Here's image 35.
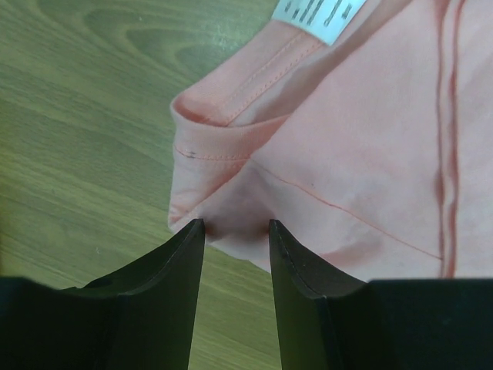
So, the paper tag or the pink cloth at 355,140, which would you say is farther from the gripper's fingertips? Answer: the paper tag
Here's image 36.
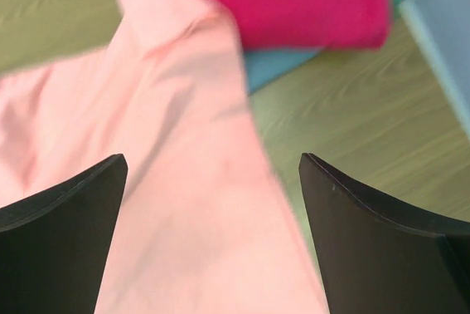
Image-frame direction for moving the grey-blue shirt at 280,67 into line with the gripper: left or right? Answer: left
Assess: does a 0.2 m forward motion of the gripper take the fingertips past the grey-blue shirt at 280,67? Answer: yes
